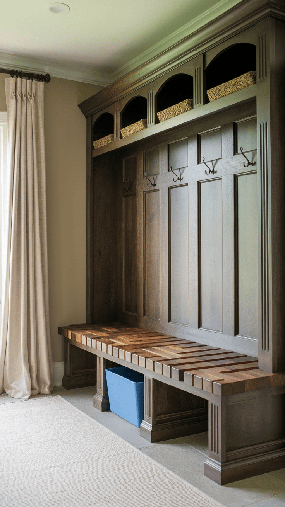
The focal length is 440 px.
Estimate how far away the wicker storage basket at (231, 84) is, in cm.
239.5
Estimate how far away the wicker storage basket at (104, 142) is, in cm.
374.0
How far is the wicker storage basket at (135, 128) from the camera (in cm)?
325.0
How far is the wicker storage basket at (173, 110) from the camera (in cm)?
282.4
